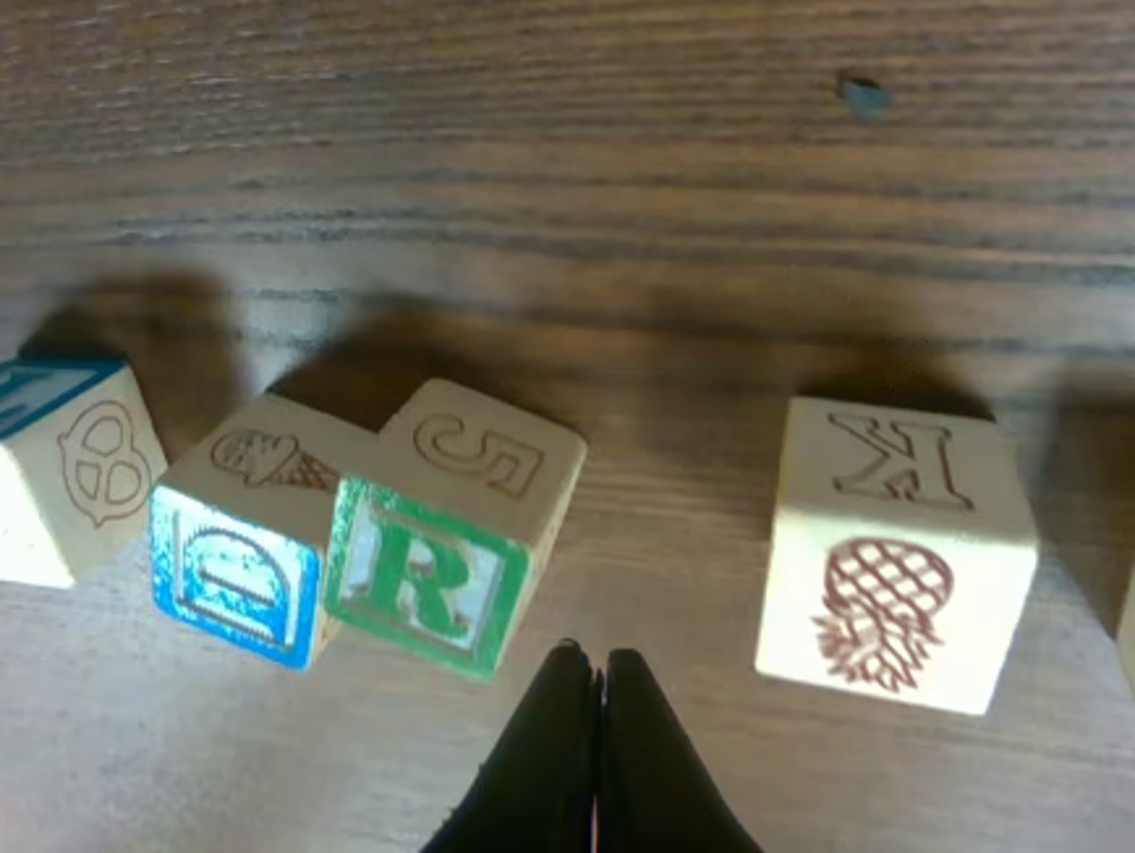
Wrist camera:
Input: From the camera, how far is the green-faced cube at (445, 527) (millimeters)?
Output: 118 mm.
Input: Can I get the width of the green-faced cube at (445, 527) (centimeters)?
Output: 3.0 cm.
